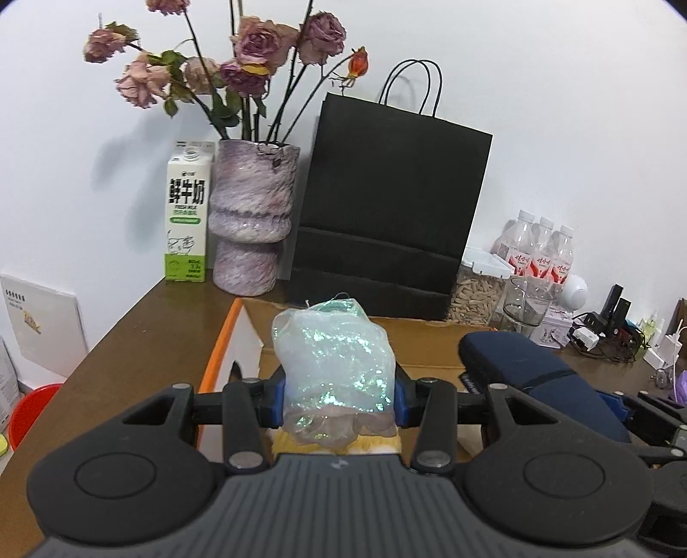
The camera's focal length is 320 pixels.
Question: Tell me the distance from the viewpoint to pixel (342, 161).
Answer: I'd estimate 0.430 m.

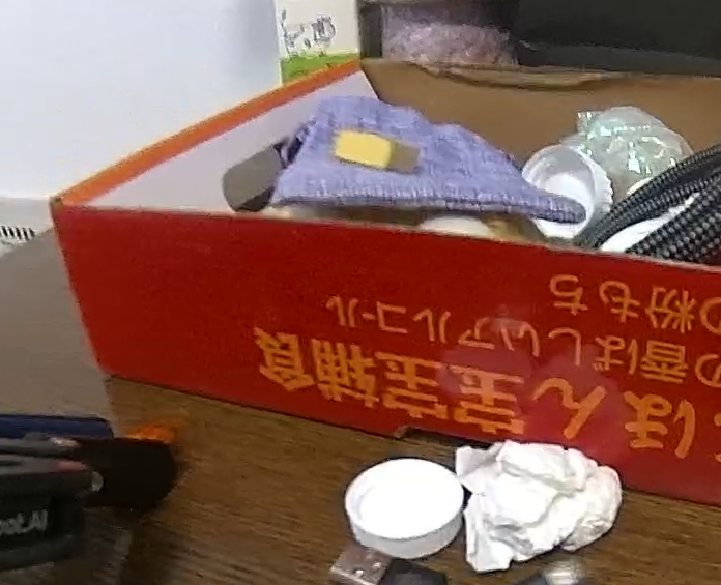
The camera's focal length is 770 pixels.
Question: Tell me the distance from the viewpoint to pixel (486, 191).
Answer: I'd estimate 0.242 m.

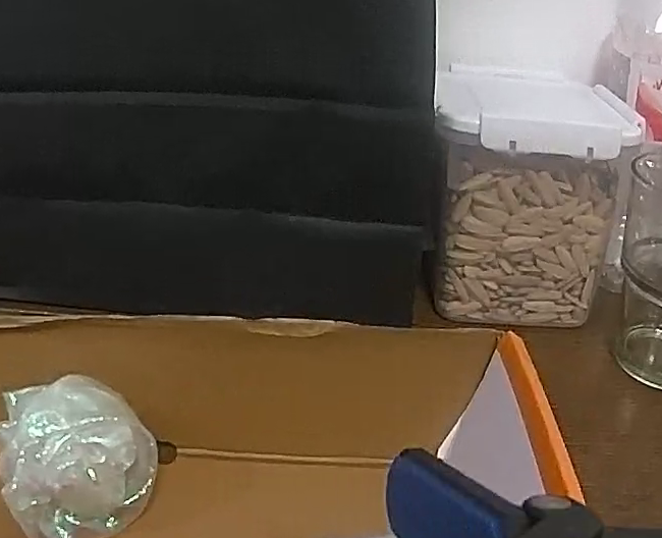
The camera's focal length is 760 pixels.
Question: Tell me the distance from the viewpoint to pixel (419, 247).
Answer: I'd estimate 0.409 m.

